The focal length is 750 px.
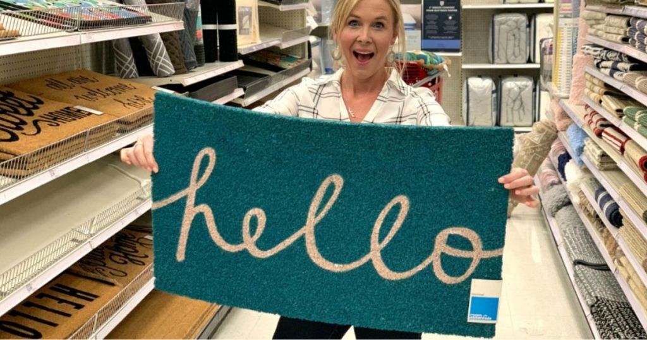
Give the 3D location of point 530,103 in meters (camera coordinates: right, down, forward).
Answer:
(2.25, -0.72, 8.14)

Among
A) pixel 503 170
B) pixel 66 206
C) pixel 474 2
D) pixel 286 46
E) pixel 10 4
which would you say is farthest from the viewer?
pixel 474 2

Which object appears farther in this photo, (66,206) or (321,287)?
(66,206)

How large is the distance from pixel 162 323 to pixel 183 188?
1.87 m

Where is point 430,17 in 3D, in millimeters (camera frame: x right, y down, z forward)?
(1174, -1672, 8219)

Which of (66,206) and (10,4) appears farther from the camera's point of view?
(66,206)

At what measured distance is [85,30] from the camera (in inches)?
96.3

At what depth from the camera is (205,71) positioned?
12.1 feet

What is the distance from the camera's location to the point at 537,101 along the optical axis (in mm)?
8234

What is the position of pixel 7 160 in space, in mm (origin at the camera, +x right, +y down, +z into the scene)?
(-880, -25, 2086)

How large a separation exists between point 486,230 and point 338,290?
0.98 feet

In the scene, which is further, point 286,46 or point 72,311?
point 286,46

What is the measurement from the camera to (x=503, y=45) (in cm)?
809

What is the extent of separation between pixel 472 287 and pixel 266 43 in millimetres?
3593

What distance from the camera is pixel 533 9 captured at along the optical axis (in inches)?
328

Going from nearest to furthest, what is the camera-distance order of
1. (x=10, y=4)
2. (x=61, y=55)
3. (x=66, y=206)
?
(x=10, y=4)
(x=66, y=206)
(x=61, y=55)

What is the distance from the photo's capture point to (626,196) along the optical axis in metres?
3.08

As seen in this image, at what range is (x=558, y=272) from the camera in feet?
14.3

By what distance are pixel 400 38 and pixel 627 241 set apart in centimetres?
163

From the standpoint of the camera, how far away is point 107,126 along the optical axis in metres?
2.63

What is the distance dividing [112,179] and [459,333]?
79.2 inches

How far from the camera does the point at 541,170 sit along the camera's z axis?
5.34m

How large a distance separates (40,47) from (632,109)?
2.29 m
